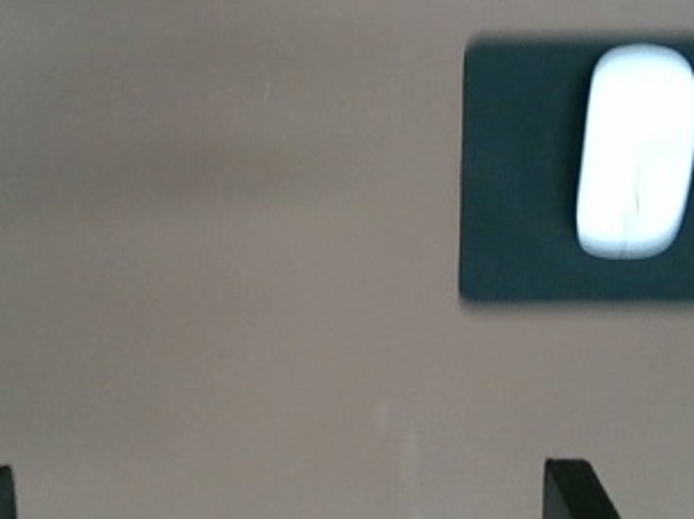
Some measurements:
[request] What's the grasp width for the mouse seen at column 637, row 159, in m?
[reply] 0.061 metres
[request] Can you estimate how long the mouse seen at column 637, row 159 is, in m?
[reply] 0.123 metres
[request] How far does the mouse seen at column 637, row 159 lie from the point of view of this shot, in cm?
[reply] 48.0 centimetres
